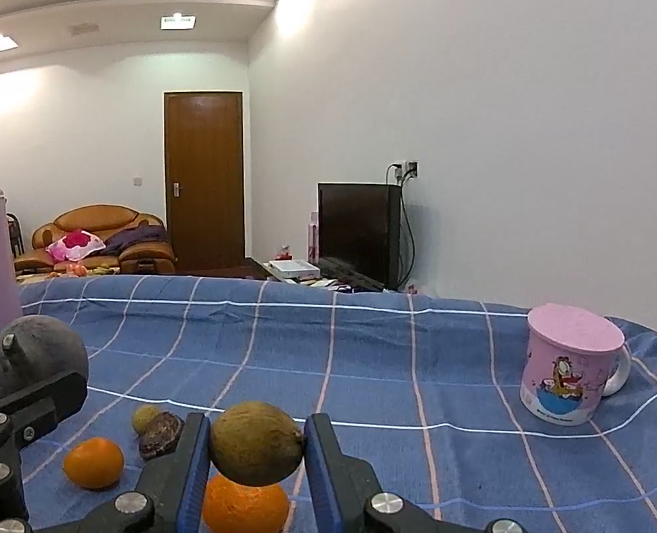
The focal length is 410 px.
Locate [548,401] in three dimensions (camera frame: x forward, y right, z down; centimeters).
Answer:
(31.4, 20.3, 11.1)

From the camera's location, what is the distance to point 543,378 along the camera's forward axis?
31.9 centimetres

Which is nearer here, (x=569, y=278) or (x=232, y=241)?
(x=569, y=278)

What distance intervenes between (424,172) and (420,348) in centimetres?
136.5

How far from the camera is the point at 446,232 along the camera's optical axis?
1553mm

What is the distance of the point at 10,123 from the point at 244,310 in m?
4.582

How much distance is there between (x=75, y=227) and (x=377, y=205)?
3055mm

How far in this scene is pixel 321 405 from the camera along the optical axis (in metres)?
0.335

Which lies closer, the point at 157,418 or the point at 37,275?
the point at 157,418

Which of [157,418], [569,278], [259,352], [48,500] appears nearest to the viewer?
[48,500]

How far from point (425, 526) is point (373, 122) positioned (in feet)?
6.893

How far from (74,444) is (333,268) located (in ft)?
6.375

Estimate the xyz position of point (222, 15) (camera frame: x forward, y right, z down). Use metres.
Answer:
(3.441, -0.914, -2.573)

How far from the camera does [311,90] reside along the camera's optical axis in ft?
8.815

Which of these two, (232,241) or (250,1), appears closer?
(250,1)

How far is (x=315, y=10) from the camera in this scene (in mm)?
2470

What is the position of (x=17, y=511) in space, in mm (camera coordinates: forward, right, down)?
(66, -77, 61)

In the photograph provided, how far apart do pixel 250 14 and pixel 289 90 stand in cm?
125.1

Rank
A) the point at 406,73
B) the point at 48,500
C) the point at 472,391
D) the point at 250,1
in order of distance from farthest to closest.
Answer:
the point at 250,1 > the point at 406,73 > the point at 472,391 > the point at 48,500

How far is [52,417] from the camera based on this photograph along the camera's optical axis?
109 mm

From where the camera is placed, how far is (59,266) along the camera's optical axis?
276.3 cm

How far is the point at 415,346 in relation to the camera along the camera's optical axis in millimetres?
423

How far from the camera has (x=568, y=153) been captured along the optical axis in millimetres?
991
